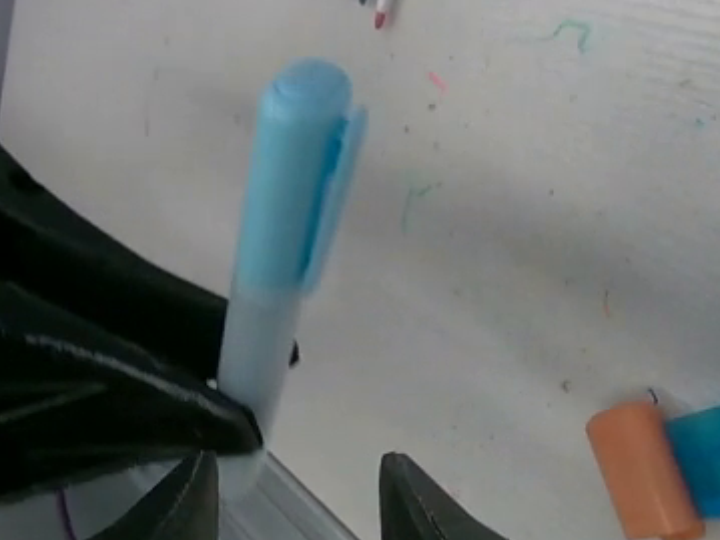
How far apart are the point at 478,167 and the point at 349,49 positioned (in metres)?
0.093

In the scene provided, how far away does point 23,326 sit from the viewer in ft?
0.550

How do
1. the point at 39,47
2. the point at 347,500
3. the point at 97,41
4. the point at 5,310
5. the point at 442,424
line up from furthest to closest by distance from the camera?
the point at 39,47 → the point at 97,41 → the point at 347,500 → the point at 442,424 → the point at 5,310

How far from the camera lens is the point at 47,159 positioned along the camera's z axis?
23.69 inches

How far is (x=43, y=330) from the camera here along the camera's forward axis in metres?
0.169

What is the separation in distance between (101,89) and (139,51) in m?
0.055

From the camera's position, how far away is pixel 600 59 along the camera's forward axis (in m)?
0.271

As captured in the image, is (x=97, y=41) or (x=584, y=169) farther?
(x=97, y=41)

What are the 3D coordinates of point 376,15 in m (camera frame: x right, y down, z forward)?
(0.006, -0.107, 0.339)

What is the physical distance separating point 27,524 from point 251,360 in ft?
1.765

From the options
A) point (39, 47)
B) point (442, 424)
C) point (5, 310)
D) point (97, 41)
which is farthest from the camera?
point (39, 47)

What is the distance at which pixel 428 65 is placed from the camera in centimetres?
32.6

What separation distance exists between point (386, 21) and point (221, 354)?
0.678 ft

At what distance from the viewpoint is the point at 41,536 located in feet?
1.952

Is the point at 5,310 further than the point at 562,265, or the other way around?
the point at 562,265

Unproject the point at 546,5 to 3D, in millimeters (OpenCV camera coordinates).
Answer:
(65, -93, 286)

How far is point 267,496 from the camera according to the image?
0.392 meters

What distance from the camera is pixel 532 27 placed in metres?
0.290

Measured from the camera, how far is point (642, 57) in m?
0.261

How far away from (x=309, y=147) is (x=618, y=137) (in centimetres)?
15.6

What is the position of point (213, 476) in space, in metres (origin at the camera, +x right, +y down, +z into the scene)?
(-0.026, 0.036, 0.136)

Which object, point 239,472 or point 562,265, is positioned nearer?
point 239,472

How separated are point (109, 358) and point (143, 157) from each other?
343mm
